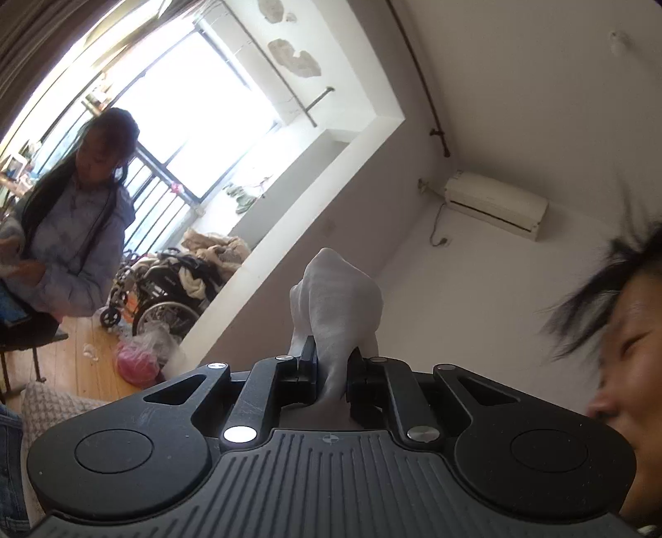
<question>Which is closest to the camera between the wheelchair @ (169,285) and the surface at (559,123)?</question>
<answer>surface at (559,123)</answer>
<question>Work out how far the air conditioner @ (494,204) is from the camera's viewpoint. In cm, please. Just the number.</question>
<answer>177.7</answer>
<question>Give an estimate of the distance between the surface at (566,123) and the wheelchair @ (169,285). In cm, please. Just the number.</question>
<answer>251.5</answer>
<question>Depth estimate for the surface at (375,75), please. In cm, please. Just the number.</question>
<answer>159.0</answer>
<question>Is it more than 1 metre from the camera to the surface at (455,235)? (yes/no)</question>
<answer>Yes</answer>
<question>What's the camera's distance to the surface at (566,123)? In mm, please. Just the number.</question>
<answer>1179</answer>
